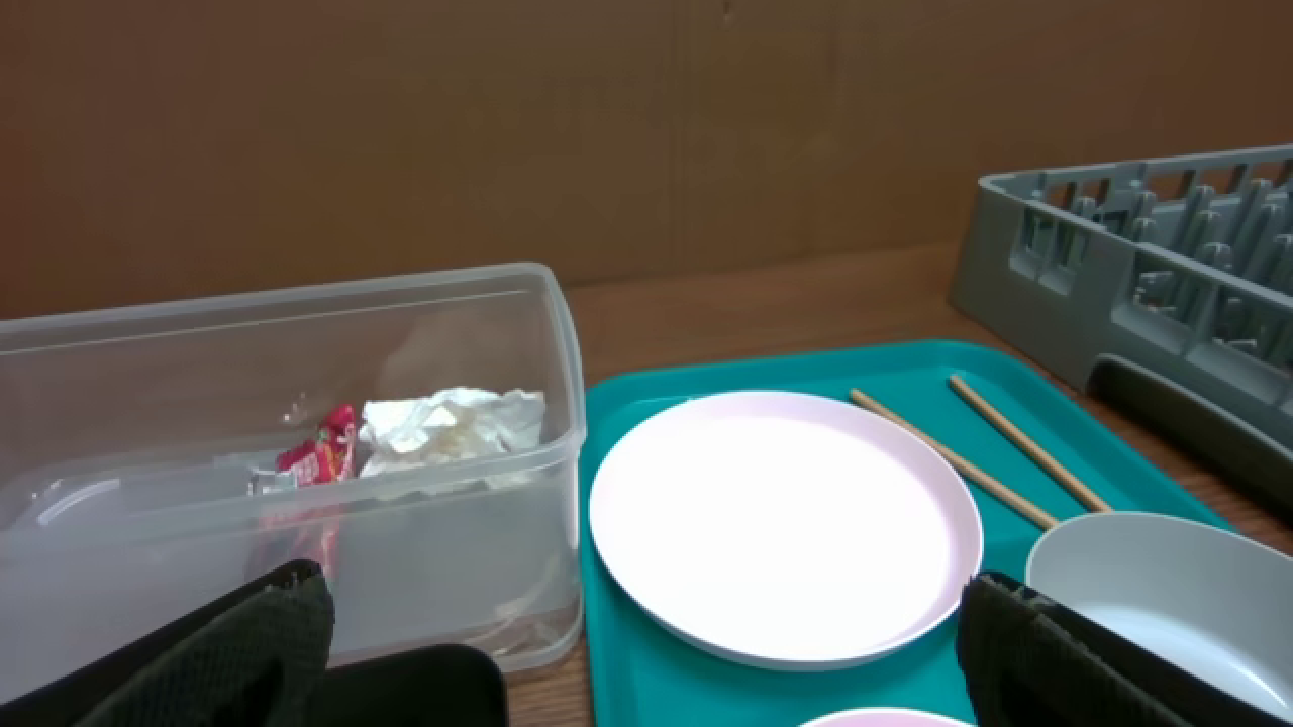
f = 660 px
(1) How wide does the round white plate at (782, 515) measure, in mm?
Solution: The round white plate at (782, 515): about 183 mm.
